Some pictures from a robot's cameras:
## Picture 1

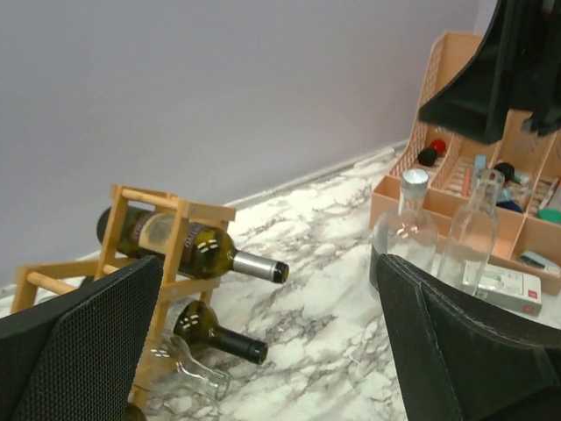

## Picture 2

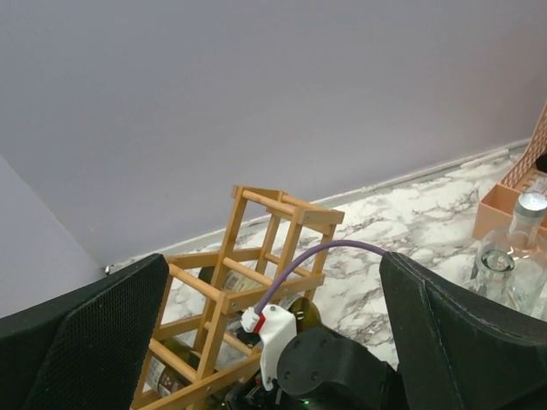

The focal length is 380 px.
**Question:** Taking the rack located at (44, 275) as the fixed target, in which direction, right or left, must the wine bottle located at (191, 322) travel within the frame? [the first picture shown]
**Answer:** left

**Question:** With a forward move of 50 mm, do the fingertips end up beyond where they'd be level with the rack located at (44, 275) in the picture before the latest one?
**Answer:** no

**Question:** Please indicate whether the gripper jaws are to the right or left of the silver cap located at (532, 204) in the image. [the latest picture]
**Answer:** left

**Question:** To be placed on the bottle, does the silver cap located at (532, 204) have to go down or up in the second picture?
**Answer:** down

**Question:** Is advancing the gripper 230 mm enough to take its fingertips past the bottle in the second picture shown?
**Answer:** yes

